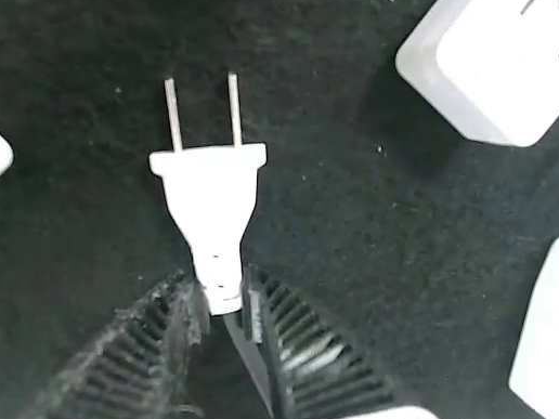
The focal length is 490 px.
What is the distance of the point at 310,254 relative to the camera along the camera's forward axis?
12.2cm

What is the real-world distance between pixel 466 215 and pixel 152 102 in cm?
8.2

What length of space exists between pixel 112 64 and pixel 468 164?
8.5cm

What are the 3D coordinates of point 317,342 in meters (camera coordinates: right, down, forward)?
(0.008, 0.026, 0.097)

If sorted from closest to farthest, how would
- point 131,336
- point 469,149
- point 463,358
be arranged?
point 131,336 < point 469,149 < point 463,358

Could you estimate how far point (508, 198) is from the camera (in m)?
0.128

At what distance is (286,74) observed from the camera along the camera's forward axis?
4.15 inches

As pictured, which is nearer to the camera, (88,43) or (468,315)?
(88,43)

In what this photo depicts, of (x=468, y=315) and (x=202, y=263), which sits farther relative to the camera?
(x=468, y=315)

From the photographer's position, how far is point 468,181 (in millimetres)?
124

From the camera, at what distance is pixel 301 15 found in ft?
0.336

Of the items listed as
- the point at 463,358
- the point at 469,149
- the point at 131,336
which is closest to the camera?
the point at 131,336

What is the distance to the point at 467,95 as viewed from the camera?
0.096 metres

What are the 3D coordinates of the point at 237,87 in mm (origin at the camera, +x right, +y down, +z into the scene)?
(-9, -26, 104)

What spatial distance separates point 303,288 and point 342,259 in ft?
0.040

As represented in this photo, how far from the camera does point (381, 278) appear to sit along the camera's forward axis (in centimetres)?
12.8

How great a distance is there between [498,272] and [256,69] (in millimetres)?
85

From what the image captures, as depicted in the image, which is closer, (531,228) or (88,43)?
(88,43)

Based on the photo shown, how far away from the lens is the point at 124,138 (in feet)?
0.336

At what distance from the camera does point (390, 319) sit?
0.438ft

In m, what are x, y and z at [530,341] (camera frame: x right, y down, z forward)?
(0.067, 0.036, 0.137)

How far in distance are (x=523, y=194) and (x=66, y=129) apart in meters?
0.110
